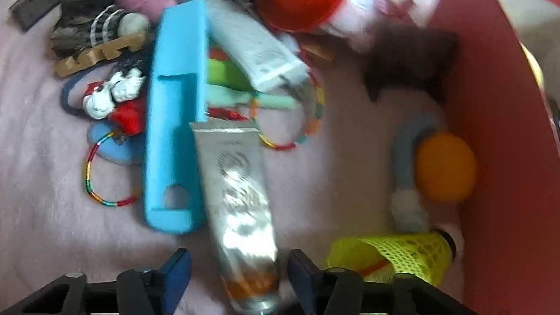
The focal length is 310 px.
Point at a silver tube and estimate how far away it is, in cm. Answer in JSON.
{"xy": [228, 147], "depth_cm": 16.4}
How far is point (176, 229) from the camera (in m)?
0.165
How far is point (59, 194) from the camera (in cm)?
18.6
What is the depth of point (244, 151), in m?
0.165
